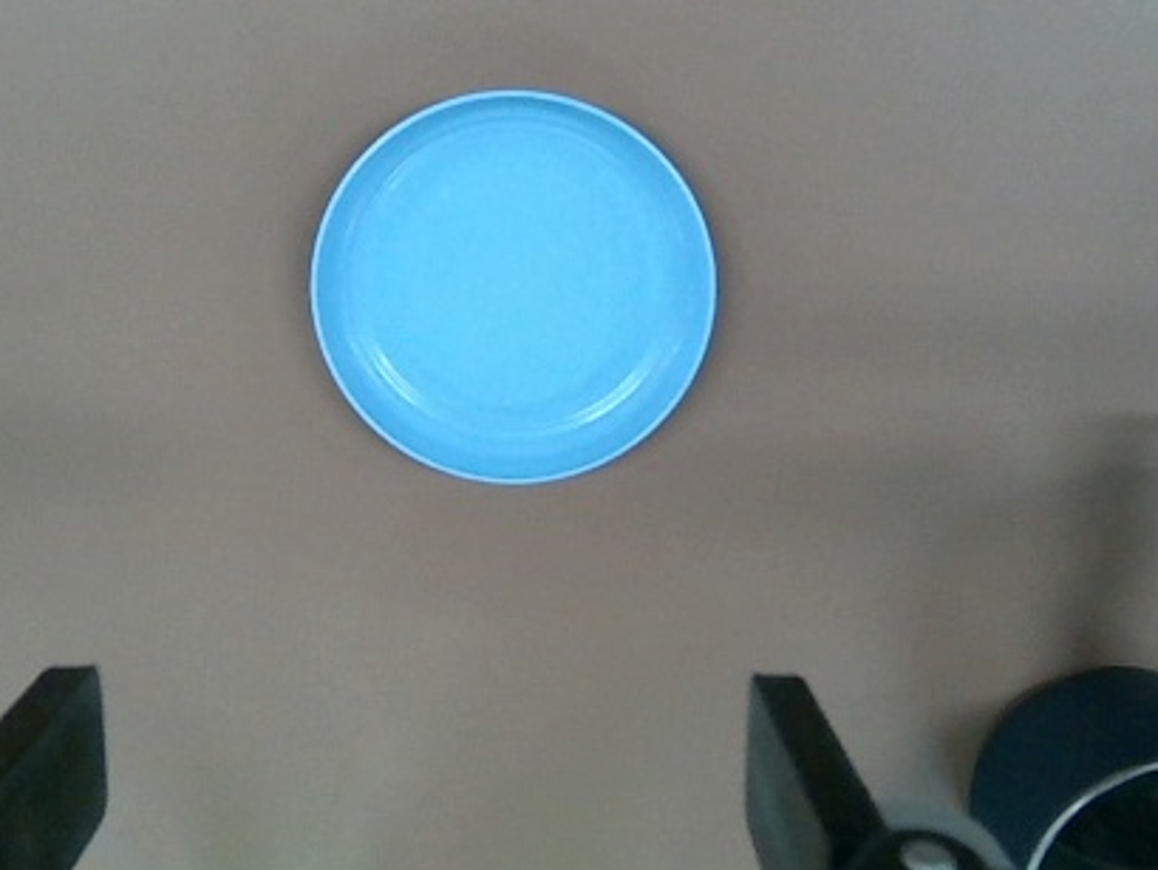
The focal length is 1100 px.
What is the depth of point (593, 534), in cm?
60.0
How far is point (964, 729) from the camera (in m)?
0.63
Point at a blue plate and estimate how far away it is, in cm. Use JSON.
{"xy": [511, 262], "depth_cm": 55.8}
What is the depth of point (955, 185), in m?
0.55
